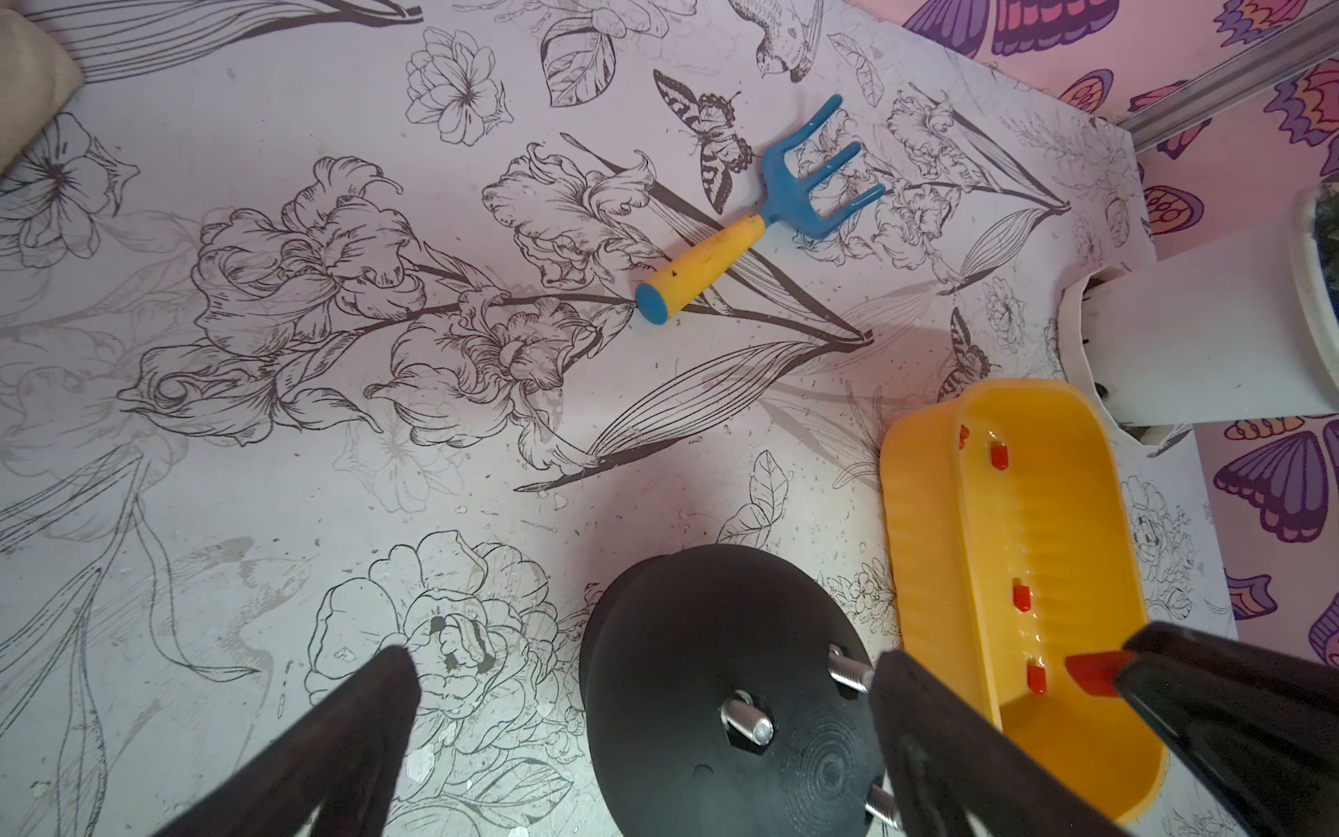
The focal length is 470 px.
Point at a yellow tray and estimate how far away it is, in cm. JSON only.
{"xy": [987, 530], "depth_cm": 36.1}
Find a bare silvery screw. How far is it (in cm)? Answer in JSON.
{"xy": [848, 669], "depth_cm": 15.6}
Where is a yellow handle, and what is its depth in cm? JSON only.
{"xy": [681, 280], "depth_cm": 26.5}
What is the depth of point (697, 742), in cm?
14.4
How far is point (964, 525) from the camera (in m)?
0.260
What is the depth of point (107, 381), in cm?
18.5
